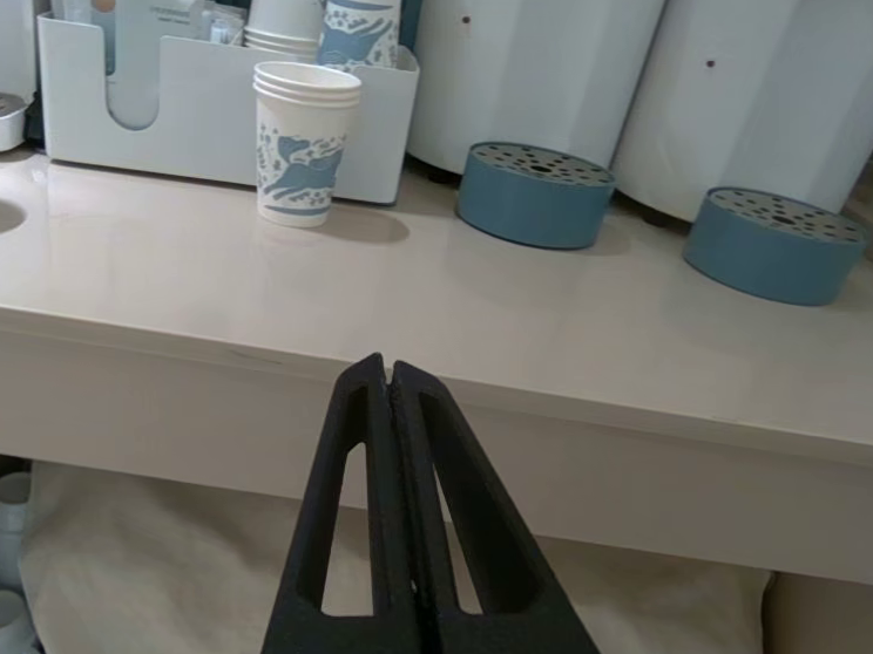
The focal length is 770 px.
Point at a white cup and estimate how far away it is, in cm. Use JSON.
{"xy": [308, 107], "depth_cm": 50.0}
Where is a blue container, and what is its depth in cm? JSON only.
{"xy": [772, 245], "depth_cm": 55.3}
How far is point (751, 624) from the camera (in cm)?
72.1
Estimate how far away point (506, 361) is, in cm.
42.5
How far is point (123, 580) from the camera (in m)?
0.688
